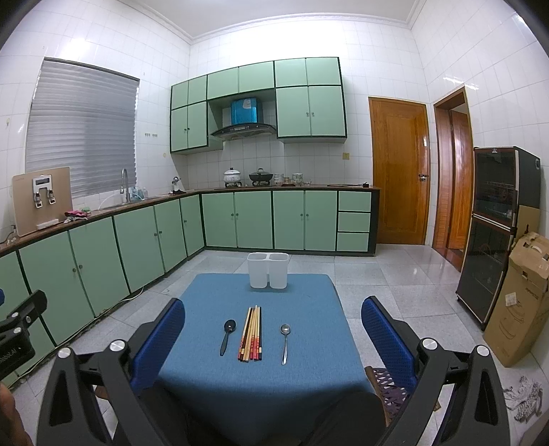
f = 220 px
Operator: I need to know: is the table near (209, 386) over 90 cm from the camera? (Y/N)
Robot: N
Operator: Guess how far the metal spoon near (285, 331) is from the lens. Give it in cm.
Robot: Roughly 56.7 cm
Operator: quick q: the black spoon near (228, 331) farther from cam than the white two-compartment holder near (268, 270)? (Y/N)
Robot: N
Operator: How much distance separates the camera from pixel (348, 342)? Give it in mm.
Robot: Roughly 509 mm
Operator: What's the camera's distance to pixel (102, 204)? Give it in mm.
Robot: Roughly 1754 mm
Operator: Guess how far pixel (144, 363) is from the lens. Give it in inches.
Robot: Roughly 2.5 in
